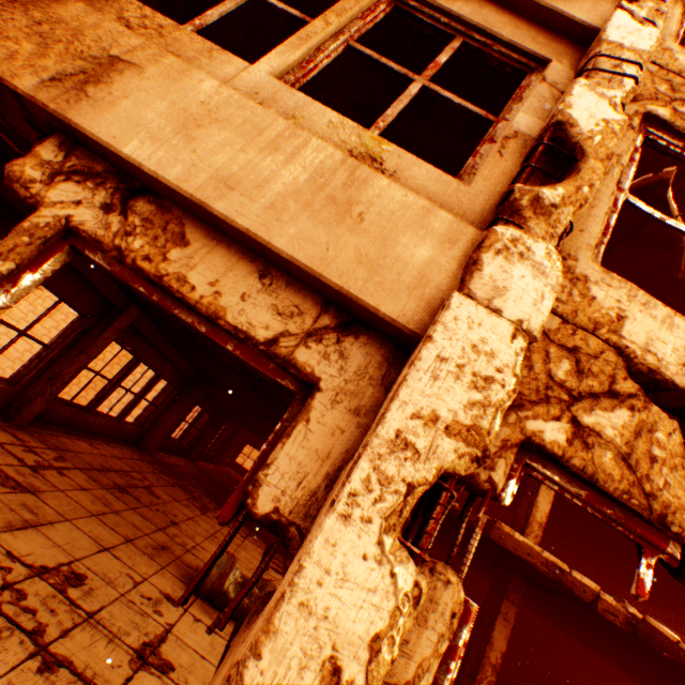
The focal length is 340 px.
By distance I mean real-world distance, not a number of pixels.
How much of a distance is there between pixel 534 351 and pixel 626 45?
2437 mm

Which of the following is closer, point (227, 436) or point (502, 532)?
point (502, 532)

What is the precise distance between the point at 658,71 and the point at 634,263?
218 inches

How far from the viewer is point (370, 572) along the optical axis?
1000 mm

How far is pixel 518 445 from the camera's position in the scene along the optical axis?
1475 millimetres

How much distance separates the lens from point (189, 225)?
1.61 meters

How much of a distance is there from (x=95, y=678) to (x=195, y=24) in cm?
436

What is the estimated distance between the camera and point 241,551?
696 cm

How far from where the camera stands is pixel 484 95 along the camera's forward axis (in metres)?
3.47

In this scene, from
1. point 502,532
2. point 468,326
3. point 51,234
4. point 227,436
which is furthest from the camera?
point 227,436

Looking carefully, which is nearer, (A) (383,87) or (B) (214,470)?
(A) (383,87)

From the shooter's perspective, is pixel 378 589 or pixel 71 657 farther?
pixel 71 657

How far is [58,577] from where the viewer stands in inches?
114

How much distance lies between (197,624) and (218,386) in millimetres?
7633

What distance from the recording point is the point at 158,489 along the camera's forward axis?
24.0ft

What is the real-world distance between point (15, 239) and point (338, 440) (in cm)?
162

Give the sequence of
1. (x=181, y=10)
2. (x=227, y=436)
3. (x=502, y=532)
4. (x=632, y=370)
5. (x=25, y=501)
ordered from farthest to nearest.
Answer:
(x=227, y=436) > (x=502, y=532) > (x=181, y=10) > (x=25, y=501) > (x=632, y=370)

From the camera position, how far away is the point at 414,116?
13.1 feet

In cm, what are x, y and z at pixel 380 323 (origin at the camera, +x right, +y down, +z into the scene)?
(16, -8, 147)

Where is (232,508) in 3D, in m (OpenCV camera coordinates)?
(-0.40, 0.61, 1.26)

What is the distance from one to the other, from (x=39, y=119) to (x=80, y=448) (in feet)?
21.8

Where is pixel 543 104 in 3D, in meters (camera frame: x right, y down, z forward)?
(1.35, -1.60, 2.30)

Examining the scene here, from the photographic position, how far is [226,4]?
2.38 metres
